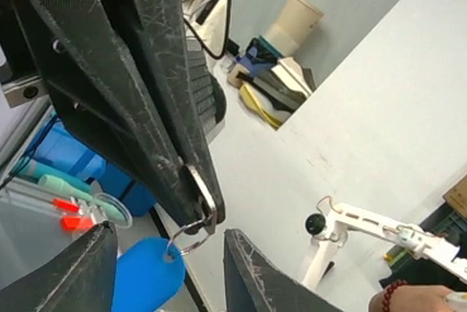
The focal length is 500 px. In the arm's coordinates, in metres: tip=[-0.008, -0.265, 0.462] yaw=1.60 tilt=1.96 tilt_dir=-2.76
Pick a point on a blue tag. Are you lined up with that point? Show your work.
Blue tag: pixel (151, 273)
Spot straight below the gripper: (145, 259)
Error right in the picture ≈ 0.004 m
Error up in the picture ≈ -0.001 m
Picture right, in the arm's axes = (cos(yaw), sin(yaw)) = (cos(1.60), sin(1.60)) = (-0.029, 1.000)
Picture up, in the arm's axes = (-sin(yaw), cos(yaw)) = (-1.000, -0.029)
Move = error right · picture right + error up · picture up = 0.004 · (-0.029, 1.000) + (-0.001) · (-1.000, -0.029) = (0.001, 0.004) m
New position = tip + move = (-0.008, -0.265) + (0.001, 0.004) = (-0.007, -0.261) m
Distance to move = √(0.001² + 0.004²) = 0.004 m
Lined up (within 0.02 m)? 0.004 < 0.02, so yes
